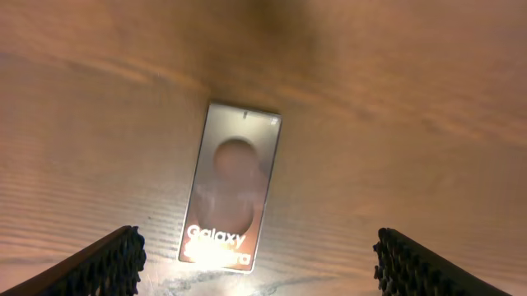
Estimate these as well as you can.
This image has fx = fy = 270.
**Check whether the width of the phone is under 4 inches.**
yes

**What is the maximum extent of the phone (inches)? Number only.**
6.4

